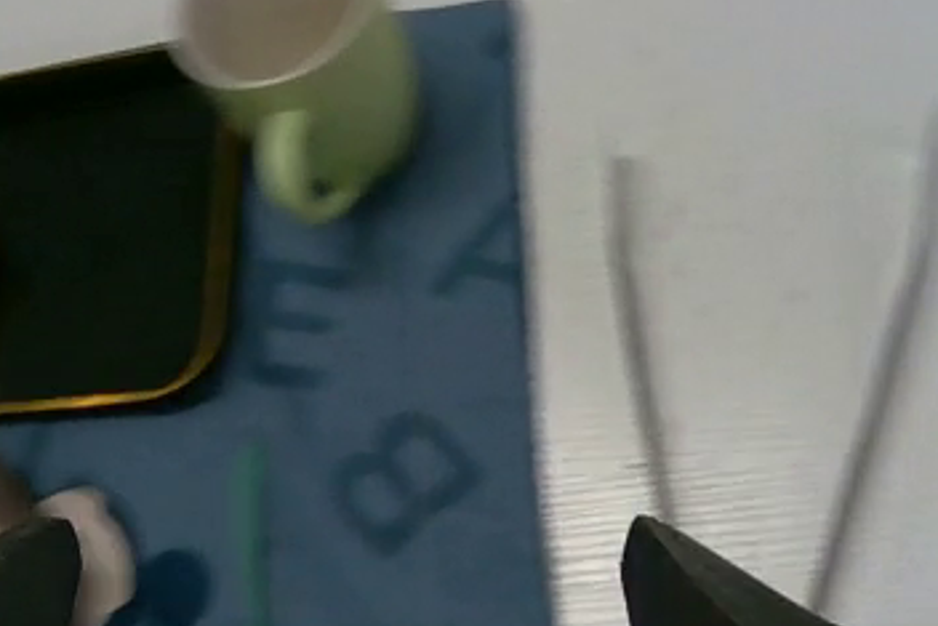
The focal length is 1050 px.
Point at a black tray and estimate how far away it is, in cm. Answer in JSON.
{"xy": [99, 169], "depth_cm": 51.6}
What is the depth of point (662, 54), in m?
0.453
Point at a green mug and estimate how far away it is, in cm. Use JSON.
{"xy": [294, 38], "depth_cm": 41.2}
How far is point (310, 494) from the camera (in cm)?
43.2
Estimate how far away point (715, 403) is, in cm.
40.4
